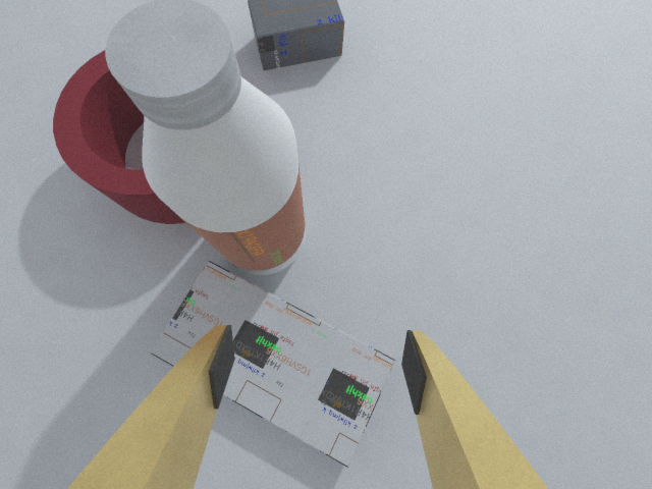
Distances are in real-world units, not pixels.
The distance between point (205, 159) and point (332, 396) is 0.15 m.
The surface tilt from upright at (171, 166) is 27°.
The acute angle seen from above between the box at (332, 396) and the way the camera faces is 67°.
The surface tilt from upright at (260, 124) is 27°.
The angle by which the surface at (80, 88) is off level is 0°.
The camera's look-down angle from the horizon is 74°.
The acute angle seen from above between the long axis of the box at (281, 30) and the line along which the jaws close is 16°.
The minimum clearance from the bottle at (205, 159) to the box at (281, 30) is 0.10 m.
